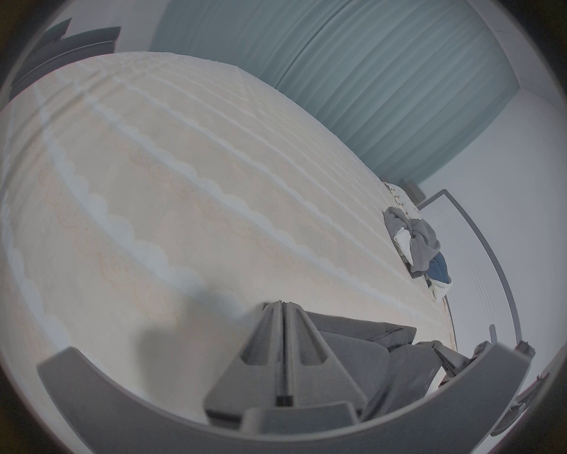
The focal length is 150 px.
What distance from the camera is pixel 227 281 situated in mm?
95

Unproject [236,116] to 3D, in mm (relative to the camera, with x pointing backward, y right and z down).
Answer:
(-232, -83, -200)

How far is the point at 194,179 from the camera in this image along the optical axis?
0.120 m

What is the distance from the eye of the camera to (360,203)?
0.358 metres

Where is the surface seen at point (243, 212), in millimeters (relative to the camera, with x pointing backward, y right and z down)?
(-133, -35, -14)

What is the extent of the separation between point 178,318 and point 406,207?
122.4 centimetres

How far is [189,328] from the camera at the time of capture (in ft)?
0.222

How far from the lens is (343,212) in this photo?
0.260 metres

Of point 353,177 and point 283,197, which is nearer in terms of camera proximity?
point 283,197

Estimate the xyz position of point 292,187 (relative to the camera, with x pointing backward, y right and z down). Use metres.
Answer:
(-0.203, 0.012, -0.054)

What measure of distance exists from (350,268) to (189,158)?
223mm

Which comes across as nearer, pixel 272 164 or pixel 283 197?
pixel 283 197

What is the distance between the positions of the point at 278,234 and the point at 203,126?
0.174 metres

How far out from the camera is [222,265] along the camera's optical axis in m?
0.099

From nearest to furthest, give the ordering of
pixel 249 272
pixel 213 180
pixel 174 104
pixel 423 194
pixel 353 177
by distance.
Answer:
pixel 249 272
pixel 213 180
pixel 174 104
pixel 353 177
pixel 423 194

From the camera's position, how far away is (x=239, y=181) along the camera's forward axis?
0.150m

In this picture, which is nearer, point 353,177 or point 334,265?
point 334,265

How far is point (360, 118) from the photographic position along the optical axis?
3.438 ft

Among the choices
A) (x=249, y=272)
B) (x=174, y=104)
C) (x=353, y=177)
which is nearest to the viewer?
(x=249, y=272)

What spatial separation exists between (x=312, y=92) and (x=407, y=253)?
4.414ft

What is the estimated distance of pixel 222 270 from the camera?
97 millimetres

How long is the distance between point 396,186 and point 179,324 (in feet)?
4.850

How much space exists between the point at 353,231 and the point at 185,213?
241 mm
